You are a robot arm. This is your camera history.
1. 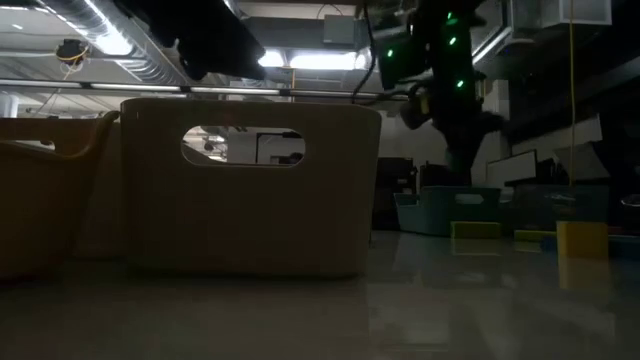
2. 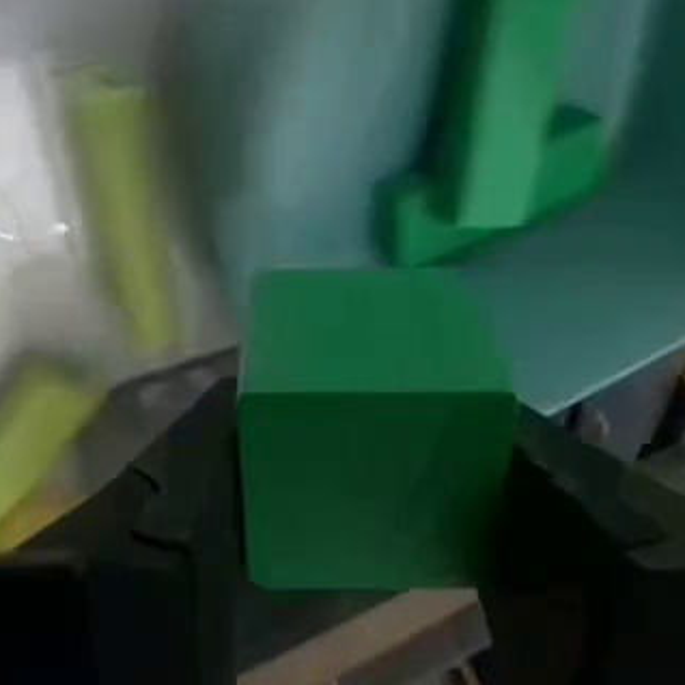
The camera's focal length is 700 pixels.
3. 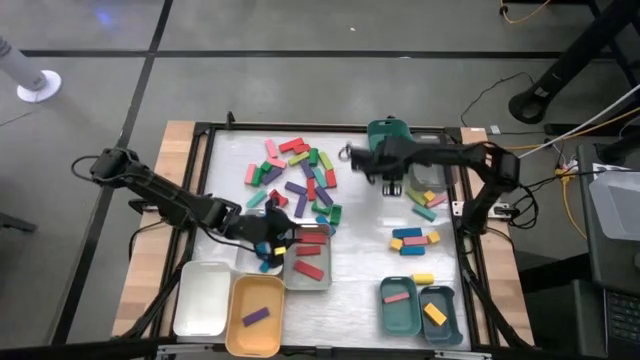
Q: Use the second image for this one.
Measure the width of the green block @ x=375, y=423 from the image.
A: 30 millimetres
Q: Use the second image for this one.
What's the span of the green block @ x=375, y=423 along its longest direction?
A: 43 millimetres
